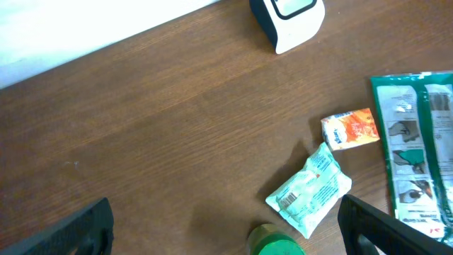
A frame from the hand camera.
> If rows were numbered upward starting from the bottom edge, which of the green package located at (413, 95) or the packet located at (302, 200) would be in a higher-numbered row?
the green package
> Measuring each object's horizontal distance from the right edge of the image, which is farther, the packet located at (302, 200) or the green package?
the packet
> Which vertical edge of the frame is not the closest one to the green package, left or right?
left
> If someone viewed this photo upside down, would the packet located at (302, 200) look higher than the green package to them?
yes
> To move the packet located at (302, 200) off the picture by the shortest route, should it be slid left or right?
right
